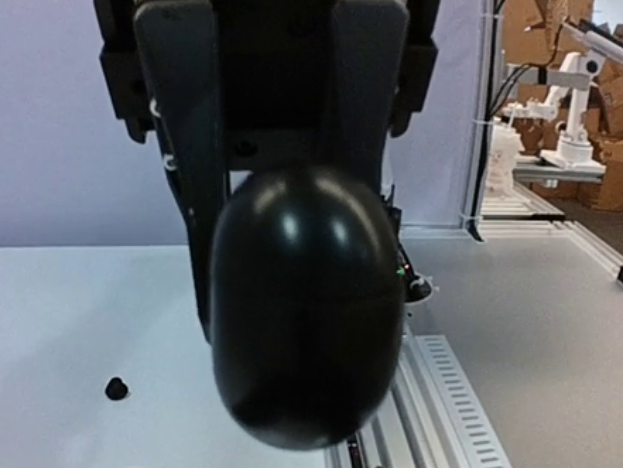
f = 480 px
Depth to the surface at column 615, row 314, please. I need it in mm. Approximately 606 millimeters.
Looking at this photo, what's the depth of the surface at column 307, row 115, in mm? 151 millimeters or so.
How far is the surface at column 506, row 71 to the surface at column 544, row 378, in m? About 0.517 meters, straight-line.
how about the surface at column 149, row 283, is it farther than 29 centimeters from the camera yes
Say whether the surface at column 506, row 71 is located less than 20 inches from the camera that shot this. no
